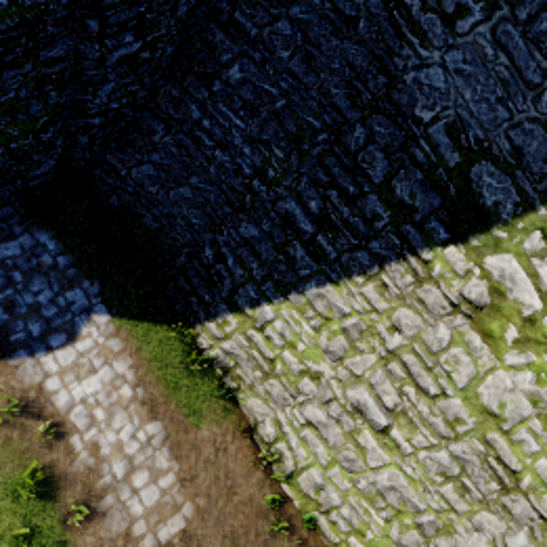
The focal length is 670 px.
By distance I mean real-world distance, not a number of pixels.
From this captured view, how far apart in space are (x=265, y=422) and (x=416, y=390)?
3.32 meters

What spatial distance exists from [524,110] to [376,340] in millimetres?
4801

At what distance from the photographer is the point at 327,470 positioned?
1346 cm

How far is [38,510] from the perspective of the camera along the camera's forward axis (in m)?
10.9

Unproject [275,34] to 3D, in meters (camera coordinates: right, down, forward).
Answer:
(0.04, -3.90, 10.44)

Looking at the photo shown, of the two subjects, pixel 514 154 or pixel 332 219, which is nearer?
pixel 514 154

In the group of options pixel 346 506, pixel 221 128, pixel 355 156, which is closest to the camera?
pixel 355 156

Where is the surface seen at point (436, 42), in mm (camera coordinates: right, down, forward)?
(2422, -3441, 9535)

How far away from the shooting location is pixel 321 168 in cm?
1124

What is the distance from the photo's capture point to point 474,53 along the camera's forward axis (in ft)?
30.5

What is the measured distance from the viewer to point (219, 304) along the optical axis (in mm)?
13108

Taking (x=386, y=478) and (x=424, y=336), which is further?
(x=386, y=478)

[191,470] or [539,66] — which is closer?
[539,66]

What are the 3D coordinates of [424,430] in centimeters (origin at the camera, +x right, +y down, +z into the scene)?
(265, 266, 1222)

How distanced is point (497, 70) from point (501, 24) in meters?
0.64

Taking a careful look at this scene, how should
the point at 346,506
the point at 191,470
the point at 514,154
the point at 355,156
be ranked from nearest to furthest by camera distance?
the point at 514,154
the point at 355,156
the point at 191,470
the point at 346,506

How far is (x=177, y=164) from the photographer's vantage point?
483 inches

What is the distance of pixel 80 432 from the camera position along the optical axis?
11.6 m

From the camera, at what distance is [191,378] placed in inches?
526

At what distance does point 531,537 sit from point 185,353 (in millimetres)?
6856

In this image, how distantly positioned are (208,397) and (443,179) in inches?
246

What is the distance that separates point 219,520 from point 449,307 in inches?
223

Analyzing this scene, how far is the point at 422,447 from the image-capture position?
40.5ft
